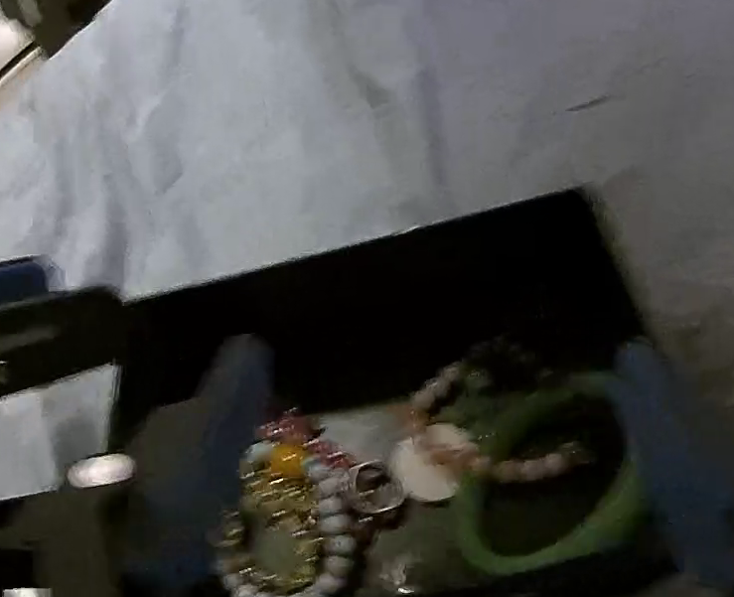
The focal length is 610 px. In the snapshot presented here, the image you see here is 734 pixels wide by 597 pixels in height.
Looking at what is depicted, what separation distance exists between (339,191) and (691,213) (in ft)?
0.538

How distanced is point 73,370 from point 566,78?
275mm

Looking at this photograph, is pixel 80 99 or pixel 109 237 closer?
pixel 109 237

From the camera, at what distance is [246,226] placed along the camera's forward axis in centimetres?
30.0

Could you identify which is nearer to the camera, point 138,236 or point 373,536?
point 373,536

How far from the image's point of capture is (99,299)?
0.433 ft

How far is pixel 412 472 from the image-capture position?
217mm

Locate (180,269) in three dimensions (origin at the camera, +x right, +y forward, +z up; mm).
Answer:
(-93, 296, 12)

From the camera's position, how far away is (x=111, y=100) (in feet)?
1.136

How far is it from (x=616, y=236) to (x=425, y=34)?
17.8 centimetres

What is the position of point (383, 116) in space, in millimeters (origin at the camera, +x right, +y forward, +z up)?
(8, 309, 94)

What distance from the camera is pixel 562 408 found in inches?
7.86

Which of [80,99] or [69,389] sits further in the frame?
[80,99]

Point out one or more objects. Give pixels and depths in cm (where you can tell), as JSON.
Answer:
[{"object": "pink bead strand", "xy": [446, 389]}, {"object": "bed", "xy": [645, 110], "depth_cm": 27.0}, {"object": "green bangle", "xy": [545, 537]}, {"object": "metal ring", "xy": [378, 484]}, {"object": "black open box", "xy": [405, 271], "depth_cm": 20.8}]

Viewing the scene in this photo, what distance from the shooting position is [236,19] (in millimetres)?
364

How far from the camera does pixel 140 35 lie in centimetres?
36.8

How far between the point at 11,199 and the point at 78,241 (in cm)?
6.1

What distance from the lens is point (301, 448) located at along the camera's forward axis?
226 mm
